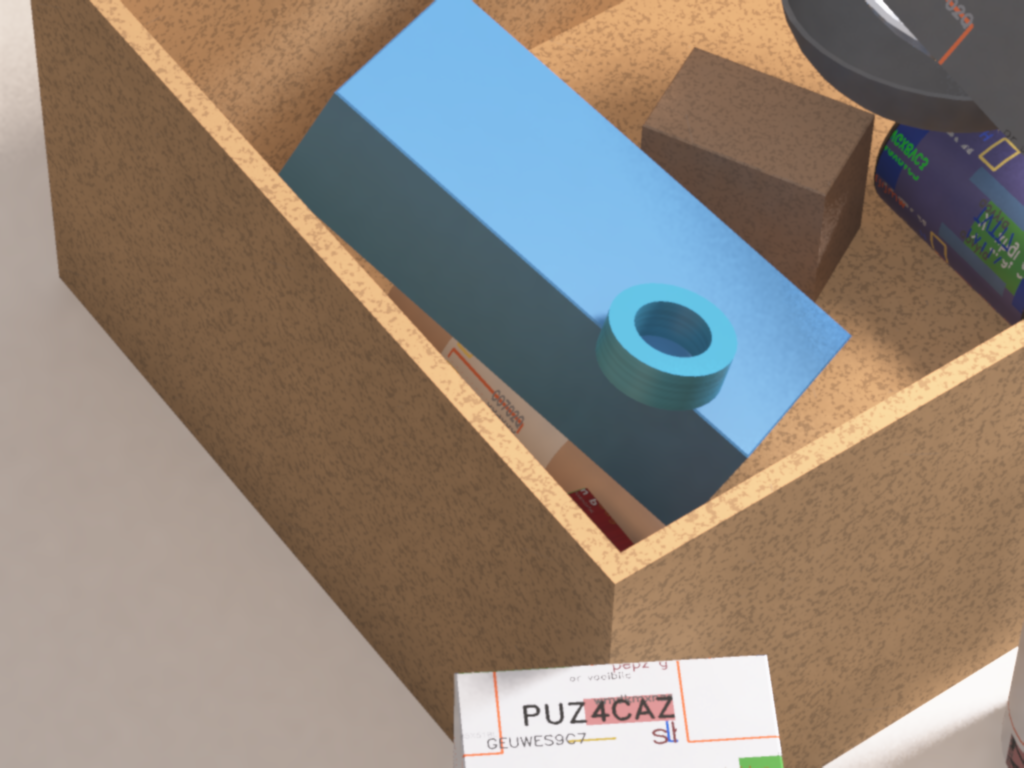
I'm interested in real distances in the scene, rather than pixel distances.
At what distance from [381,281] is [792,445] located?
0.201 metres

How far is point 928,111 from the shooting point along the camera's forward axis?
5.650 feet

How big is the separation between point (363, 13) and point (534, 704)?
44.9cm

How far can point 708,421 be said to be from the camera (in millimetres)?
1624

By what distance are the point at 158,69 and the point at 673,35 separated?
1.258ft

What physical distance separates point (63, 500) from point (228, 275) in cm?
16.2

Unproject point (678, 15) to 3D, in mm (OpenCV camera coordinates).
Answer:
(78, -174, 1924)

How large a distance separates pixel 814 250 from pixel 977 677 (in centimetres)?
21.0

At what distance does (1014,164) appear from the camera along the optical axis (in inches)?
69.72

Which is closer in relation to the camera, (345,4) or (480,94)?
(480,94)

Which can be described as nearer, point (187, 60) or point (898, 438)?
point (898, 438)

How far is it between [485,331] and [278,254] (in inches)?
4.68

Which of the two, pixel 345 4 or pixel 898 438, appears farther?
pixel 345 4

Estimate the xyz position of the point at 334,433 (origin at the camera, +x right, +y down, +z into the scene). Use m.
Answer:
(-0.070, 0.020, 1.618)

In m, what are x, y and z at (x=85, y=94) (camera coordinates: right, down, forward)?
(-0.175, -0.119, 1.679)

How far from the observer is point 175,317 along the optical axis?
171.4cm

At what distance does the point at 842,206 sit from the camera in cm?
179.3

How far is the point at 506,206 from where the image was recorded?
1.637 meters

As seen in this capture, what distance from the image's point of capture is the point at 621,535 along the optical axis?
166.9cm

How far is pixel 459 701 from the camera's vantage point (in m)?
1.467

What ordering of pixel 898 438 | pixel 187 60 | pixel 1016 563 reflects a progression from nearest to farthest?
pixel 898 438
pixel 1016 563
pixel 187 60

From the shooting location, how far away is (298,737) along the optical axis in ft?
5.477

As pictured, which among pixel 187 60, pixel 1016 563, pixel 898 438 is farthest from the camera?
pixel 187 60
